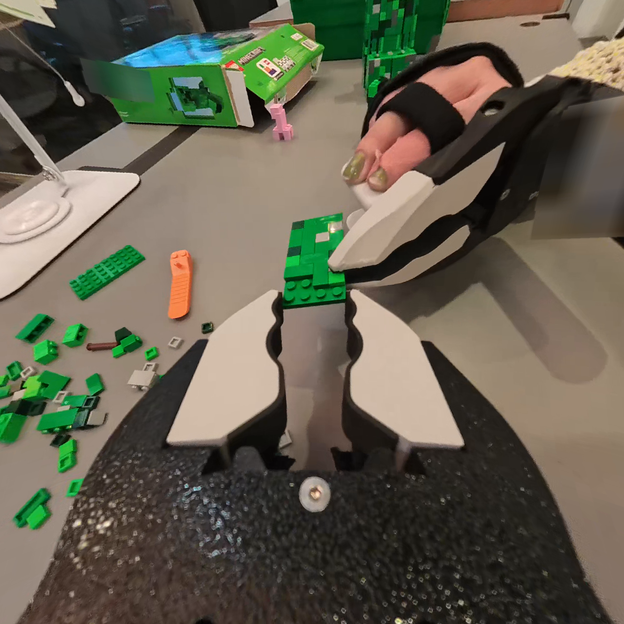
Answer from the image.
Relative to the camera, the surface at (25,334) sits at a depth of 0.210 m.
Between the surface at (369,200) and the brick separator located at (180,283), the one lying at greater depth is the brick separator located at (180,283).
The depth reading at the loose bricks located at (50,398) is 0.180 m.
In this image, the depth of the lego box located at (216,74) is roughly 0.363 m.
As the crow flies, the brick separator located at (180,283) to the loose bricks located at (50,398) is 0.116 m.
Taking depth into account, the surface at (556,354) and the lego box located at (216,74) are 0.496 m apart.
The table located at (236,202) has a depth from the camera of 0.298 m.
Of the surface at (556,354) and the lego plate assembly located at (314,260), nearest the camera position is the lego plate assembly located at (314,260).
